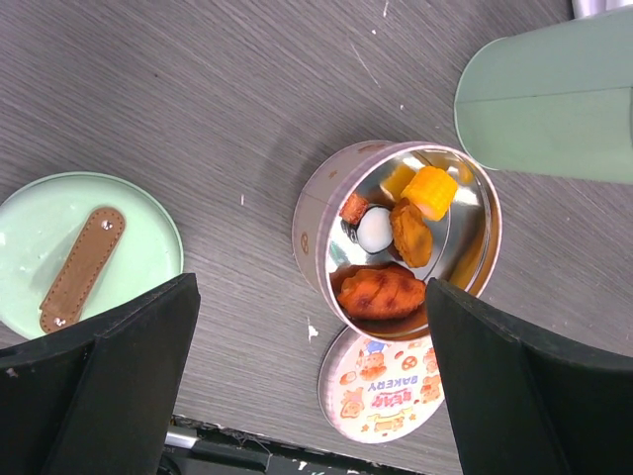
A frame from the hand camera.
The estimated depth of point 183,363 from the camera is 5 inches.
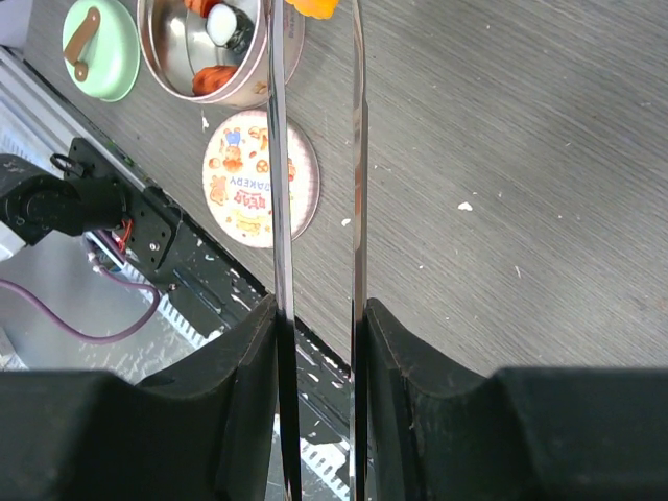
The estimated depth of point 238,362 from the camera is 3 inches.
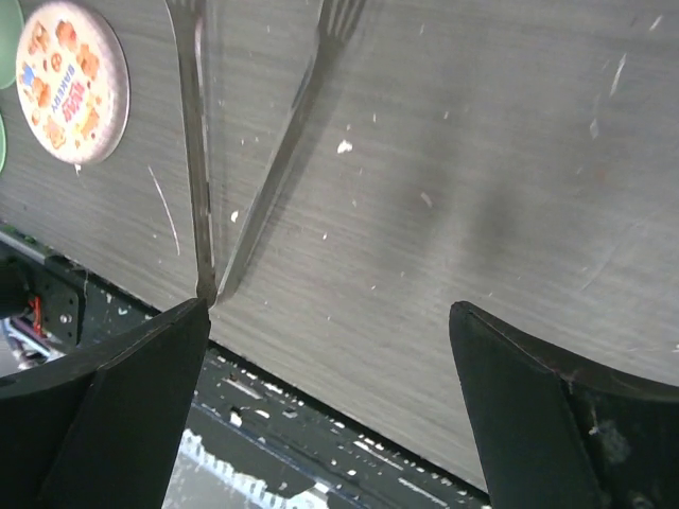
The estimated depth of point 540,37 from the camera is 9 inches.
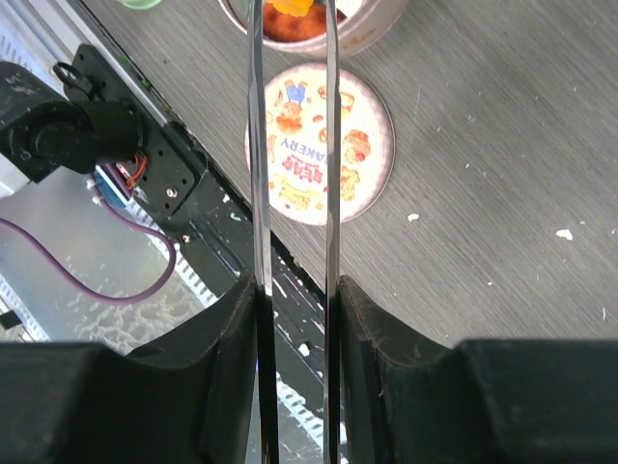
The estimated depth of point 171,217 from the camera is 17 inches.
